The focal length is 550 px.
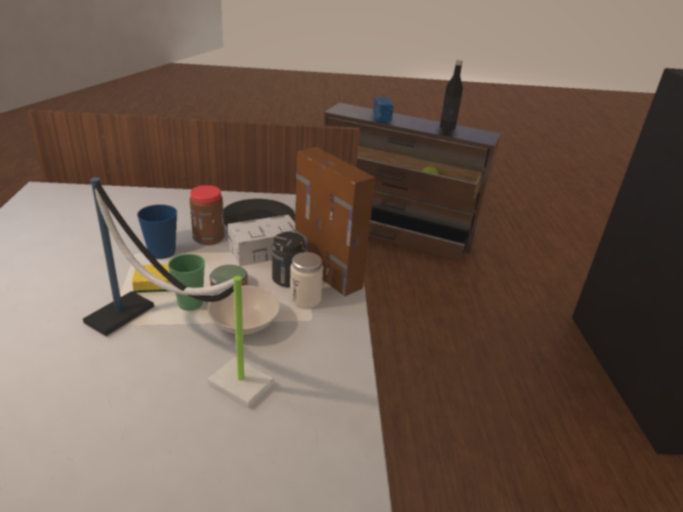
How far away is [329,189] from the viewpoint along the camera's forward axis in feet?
3.849

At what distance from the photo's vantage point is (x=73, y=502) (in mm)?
786

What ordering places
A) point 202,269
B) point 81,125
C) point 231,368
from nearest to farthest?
point 231,368
point 202,269
point 81,125

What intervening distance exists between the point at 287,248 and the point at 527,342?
50.79 inches

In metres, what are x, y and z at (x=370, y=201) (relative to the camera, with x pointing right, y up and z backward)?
(0.061, 0.115, -1.158)

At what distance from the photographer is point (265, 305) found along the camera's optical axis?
117.3cm

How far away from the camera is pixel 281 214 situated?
1.554m

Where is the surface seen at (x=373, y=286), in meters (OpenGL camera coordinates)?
(0.139, -0.131, -2.373)

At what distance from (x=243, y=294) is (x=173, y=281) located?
0.234 m

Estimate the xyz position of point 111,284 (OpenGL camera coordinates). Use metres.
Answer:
(-0.460, -0.057, -1.092)

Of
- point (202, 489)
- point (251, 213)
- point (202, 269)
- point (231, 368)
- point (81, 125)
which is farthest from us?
point (81, 125)

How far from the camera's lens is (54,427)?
893mm

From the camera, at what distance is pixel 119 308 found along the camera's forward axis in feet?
3.693

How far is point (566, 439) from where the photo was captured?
1.729 m

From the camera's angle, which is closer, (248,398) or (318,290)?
(248,398)

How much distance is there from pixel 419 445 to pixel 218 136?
1134 mm

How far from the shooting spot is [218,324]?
107.7cm

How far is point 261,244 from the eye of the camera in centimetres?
132.3

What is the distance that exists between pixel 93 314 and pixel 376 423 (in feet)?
2.022

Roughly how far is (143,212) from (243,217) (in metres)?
0.299

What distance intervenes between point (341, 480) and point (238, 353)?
274mm

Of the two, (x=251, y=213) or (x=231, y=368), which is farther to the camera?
(x=251, y=213)

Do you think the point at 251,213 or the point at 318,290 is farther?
the point at 251,213
